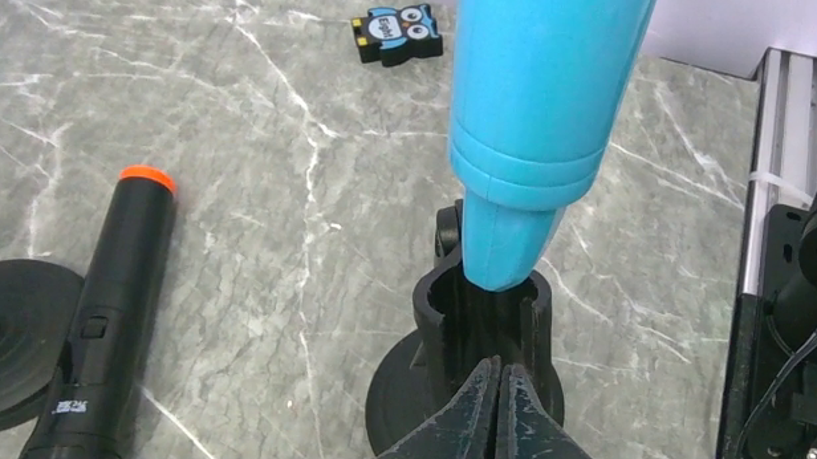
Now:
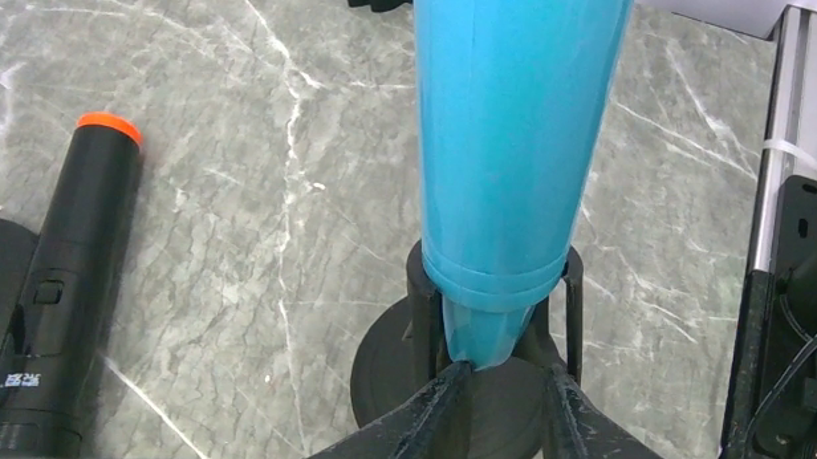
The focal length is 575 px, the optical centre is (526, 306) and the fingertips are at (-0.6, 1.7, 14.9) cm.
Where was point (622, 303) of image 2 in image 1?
[619, 327]
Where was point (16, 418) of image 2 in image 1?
[65, 441]
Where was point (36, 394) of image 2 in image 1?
[83, 419]
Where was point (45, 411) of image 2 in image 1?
[91, 435]
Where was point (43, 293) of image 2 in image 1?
[89, 329]
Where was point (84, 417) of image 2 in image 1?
[123, 441]
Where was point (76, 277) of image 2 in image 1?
[118, 313]
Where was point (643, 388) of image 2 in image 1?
[640, 406]
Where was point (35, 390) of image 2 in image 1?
[82, 415]
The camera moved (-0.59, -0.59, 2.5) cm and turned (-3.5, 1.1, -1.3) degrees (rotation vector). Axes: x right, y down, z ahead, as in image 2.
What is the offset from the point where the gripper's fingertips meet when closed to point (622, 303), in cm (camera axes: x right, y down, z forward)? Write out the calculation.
In image 1: (619, 327)
Lens distortion: small, but the shift is too small to rely on once the turn is undone
Depth ≈ 35.4 cm
Right of the camera = (x - centre x) · depth / focal length = (622 - 526) · 35.4 / 575 = 5.9 cm
Down from the camera = (y - centre y) · depth / focal length = (303 - 306) · 35.4 / 575 = -0.2 cm
Offset = (right, down, depth) - fingertips = (5.9, -0.2, 35.4) - (-0.6, 1.7, 14.9) = (6.5, -1.9, 20.5) cm
Would the fingertips close on that exact spot? no
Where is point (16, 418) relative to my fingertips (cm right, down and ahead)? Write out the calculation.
In image 1: (65, 441)
Lens distortion: small
Without the rotation = (65, 441) rotated by (3.5, -1.1, 1.3) degrees = (50, 396)
Parallax in x = 50 - 16 = 34 px
Pixels from centre = 50 - 526 = -476 px
Depth = (focal length · move right - pixels from centre · move ahead) / parallax = (575 · (-0.59) - (-476) · 2.5) / 34 = (-339.25 - (-1190)) / 34 = 850.75 / 34 = 25.0 cm
Right of the camera ≈ -22.5 cm
Down from the camera ≈ 5.0 cm
Offset = (right, down, depth) - fingertips = (-22.5, 5.0, 25.0) - (-0.6, 1.7, 14.9) = (-21.9, 3.3, 10.1) cm
Would the fingertips close on that exact spot? no
